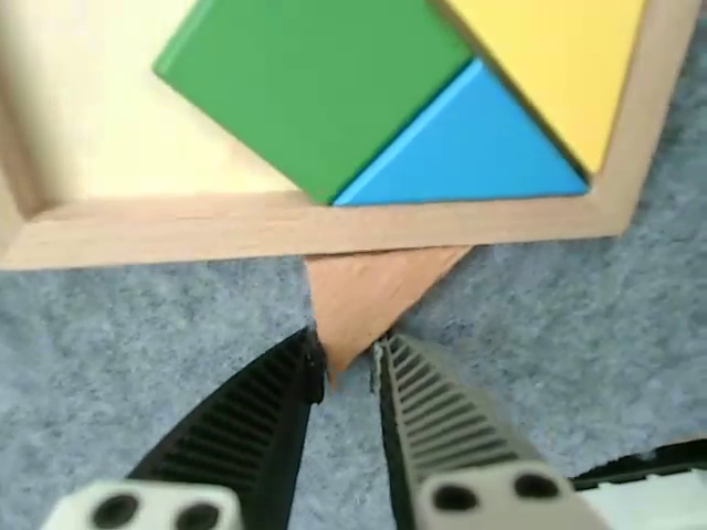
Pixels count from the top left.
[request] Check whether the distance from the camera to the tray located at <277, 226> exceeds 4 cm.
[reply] yep
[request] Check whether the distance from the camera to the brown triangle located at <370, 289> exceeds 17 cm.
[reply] nope
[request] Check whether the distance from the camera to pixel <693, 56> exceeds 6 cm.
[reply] yep
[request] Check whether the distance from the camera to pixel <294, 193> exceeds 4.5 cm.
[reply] yep
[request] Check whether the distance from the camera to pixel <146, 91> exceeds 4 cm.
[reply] yep
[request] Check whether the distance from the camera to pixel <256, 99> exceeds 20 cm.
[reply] nope
